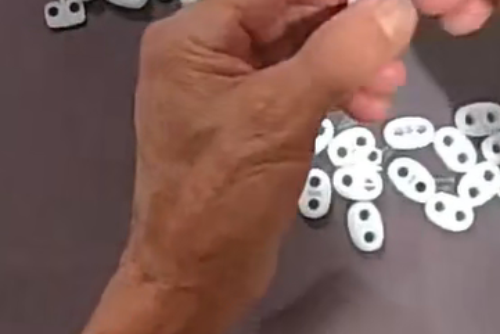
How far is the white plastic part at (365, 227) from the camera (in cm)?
36.6
